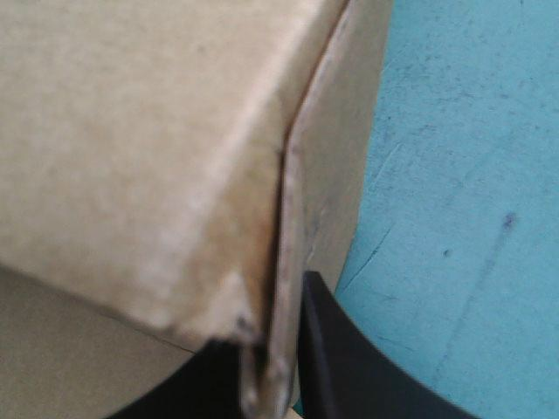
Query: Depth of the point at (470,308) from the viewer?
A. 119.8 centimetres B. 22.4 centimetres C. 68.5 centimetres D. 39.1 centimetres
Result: B
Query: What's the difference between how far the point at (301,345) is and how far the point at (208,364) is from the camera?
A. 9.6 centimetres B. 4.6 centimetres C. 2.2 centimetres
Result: C
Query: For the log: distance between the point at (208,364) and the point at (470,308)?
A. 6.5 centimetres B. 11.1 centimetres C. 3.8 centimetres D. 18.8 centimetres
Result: D
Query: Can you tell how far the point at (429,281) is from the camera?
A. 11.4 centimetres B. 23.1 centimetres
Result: B
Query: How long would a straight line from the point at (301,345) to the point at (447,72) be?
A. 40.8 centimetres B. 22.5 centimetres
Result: B
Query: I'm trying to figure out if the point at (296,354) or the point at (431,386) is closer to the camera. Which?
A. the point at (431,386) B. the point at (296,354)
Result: B
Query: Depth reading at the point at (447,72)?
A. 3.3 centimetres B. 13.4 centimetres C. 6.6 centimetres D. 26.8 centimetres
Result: D
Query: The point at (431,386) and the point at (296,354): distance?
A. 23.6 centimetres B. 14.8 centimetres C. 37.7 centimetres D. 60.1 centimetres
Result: B
